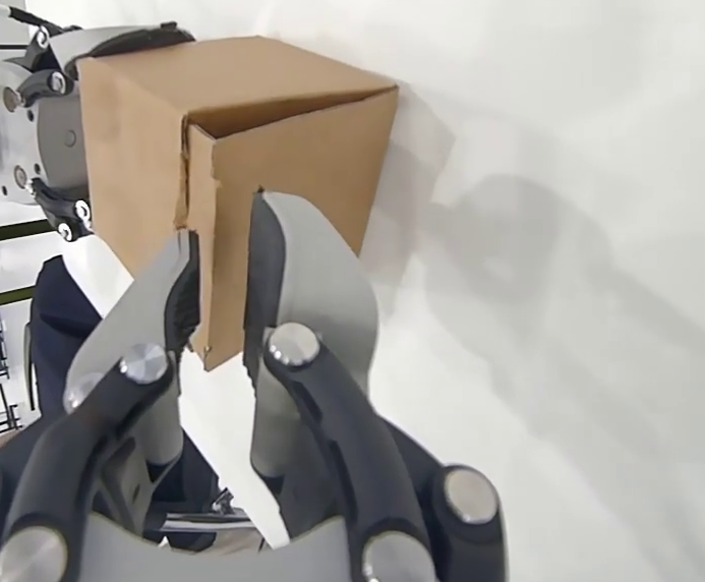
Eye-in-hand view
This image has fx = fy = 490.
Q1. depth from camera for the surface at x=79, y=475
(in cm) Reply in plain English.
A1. Relative to the camera, the surface at x=79, y=475 sits at a depth of 6.4 centimetres.

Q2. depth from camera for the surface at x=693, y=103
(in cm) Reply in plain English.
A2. Relative to the camera, the surface at x=693, y=103 sits at a depth of 11.8 centimetres.

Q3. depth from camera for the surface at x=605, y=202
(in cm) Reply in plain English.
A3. Relative to the camera, the surface at x=605, y=202 sits at a depth of 13.8 centimetres.

